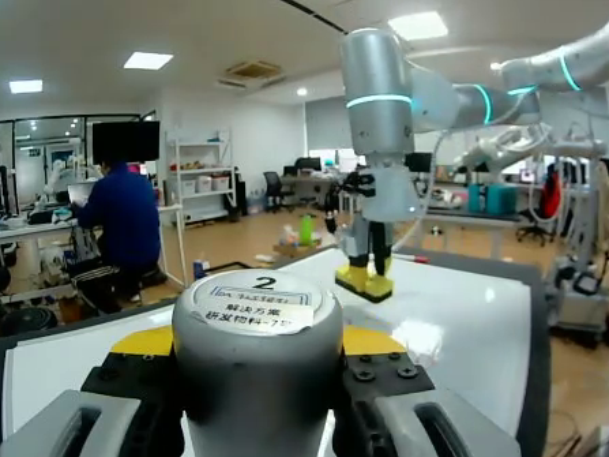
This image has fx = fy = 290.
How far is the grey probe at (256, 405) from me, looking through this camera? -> About 68 millimeters
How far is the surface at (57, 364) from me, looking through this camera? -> About 269 millimeters
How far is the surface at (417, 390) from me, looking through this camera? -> About 65 millimeters
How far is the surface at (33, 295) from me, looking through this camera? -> About 1439 millimeters
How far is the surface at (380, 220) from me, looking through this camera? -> About 396 millimeters
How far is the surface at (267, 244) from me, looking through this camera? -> About 3678 millimeters
